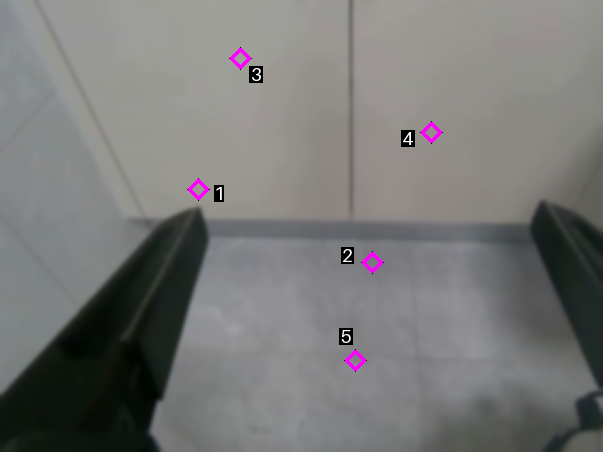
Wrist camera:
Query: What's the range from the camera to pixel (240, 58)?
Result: Looking through the camera, pixel (240, 58) is about 656 millimeters away.
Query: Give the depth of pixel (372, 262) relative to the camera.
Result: The scene depth at pixel (372, 262) is 967 millimeters.
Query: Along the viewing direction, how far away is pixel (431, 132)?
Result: The camera's distance to pixel (431, 132) comes out to 715 millimeters.
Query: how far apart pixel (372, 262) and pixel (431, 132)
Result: The direct distance between pixel (372, 262) and pixel (431, 132) works out to 348 millimeters.
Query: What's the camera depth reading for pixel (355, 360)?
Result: In camera coordinates, pixel (355, 360) has a depth of 818 millimeters.
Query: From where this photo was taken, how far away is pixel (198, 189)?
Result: Pixel (198, 189) appears at a camera distance of 865 millimeters.
